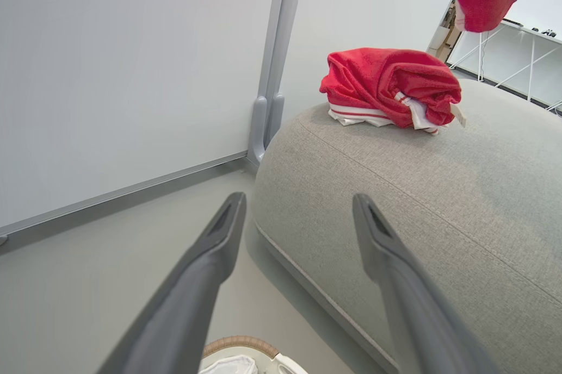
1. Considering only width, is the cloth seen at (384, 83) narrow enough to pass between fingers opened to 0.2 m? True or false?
true
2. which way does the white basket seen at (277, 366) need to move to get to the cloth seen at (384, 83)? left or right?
right
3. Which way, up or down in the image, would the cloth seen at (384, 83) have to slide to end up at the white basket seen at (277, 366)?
down
